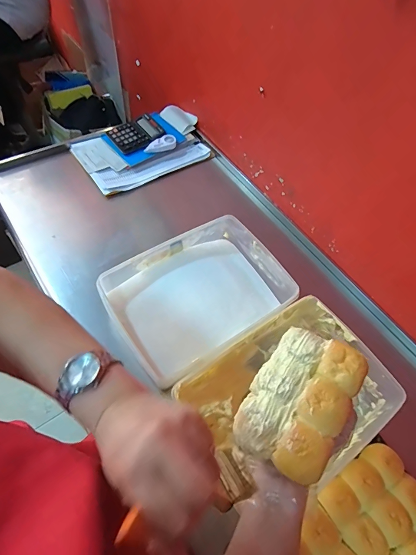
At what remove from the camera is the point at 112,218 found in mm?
829

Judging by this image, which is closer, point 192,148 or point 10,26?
point 192,148

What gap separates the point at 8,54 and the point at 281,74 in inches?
42.19

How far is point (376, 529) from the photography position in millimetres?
490

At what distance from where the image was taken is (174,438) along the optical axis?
0.22 meters

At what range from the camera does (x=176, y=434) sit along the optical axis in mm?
225

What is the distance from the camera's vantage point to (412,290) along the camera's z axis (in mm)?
676

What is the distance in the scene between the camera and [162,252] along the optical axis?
69.1 centimetres

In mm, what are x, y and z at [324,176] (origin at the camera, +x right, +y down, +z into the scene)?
(255, -222, 723)

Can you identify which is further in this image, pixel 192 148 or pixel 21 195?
pixel 192 148

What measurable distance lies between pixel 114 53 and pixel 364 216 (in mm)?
1068

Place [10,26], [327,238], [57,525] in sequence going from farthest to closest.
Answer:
[10,26], [327,238], [57,525]

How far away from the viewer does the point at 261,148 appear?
2.720 ft

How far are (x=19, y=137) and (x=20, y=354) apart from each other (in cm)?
172.0

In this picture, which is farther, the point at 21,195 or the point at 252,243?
the point at 21,195

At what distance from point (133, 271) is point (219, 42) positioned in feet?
1.92

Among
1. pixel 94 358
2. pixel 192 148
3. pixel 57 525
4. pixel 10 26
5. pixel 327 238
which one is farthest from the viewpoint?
pixel 10 26

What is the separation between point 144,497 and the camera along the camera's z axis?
0.20m

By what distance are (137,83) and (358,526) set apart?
1.38m

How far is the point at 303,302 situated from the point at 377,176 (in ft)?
0.93

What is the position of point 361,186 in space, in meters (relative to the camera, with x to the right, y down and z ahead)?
(0.311, -0.184, 0.667)

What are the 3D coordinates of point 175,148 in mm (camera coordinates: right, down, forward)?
(-93, -365, 935)

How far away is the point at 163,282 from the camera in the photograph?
68.1cm
